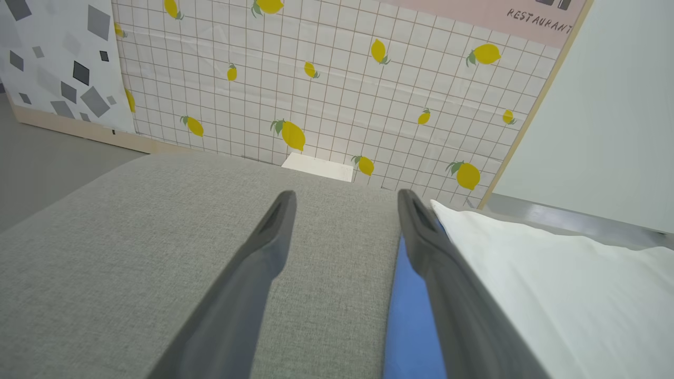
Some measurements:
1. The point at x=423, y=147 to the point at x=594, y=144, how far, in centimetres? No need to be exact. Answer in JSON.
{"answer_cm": 65}
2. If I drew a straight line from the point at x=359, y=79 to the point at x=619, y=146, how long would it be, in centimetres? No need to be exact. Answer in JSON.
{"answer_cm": 96}
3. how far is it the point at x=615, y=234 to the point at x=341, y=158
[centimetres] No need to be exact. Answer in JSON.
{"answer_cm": 121}
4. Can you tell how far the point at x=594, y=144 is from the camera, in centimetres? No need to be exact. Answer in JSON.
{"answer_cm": 87}
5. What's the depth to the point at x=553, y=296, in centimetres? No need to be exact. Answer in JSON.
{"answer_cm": 22}
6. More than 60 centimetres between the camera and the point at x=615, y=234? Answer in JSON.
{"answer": true}
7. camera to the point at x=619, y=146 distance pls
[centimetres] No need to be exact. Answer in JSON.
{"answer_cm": 86}
